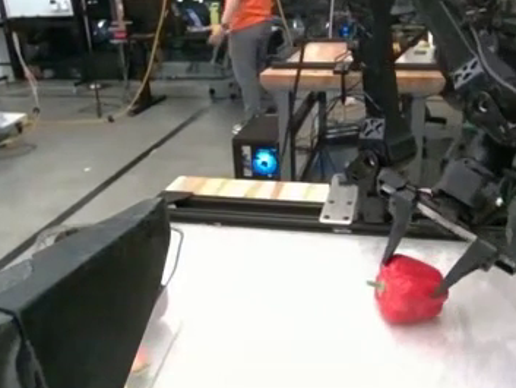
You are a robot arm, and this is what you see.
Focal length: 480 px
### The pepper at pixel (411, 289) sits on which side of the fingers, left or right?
The pepper at pixel (411, 289)? right.

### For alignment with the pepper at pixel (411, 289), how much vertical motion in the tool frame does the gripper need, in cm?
Looks like 27.3 centimetres down.

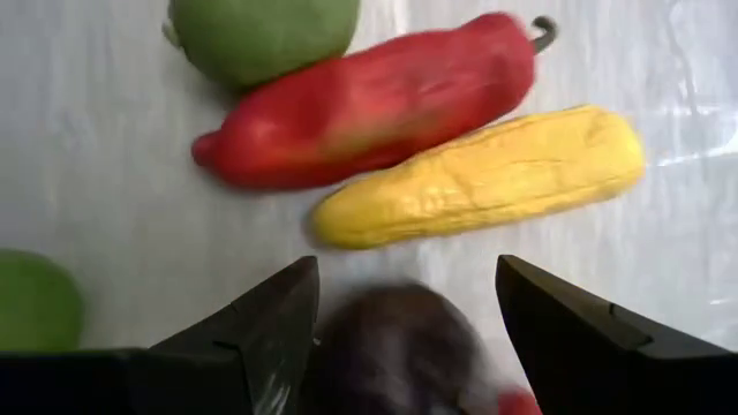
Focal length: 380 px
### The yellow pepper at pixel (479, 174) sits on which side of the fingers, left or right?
The yellow pepper at pixel (479, 174)? right.

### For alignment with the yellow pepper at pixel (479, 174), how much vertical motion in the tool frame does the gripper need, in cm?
Looks like 1.7 centimetres up.

